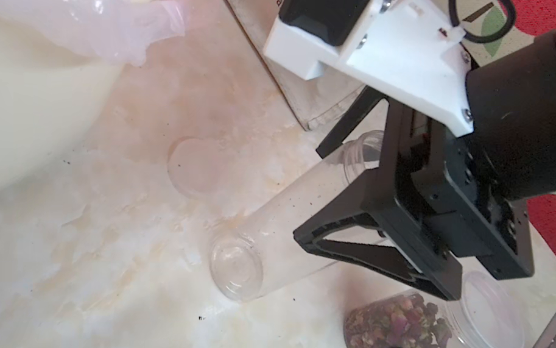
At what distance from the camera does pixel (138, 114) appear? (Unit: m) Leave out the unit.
0.374

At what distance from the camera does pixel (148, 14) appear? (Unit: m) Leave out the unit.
0.149

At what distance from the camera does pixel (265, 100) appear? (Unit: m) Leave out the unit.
0.489

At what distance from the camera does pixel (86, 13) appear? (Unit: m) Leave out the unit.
0.113

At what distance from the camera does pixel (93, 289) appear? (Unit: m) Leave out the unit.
0.287

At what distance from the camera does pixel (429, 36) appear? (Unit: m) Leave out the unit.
0.196

